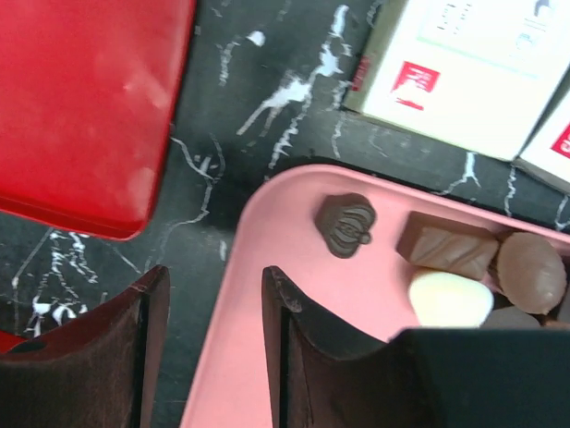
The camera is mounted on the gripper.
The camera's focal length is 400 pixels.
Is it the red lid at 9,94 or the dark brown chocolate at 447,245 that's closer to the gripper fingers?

dark brown chocolate

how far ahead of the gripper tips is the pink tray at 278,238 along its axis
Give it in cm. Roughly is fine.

3

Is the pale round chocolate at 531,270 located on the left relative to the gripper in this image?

No.

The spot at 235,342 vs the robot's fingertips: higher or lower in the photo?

Lower.

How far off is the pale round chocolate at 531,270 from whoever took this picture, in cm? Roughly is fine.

16

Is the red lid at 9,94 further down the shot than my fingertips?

No.

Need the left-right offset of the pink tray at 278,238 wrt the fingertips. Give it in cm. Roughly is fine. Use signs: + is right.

+3

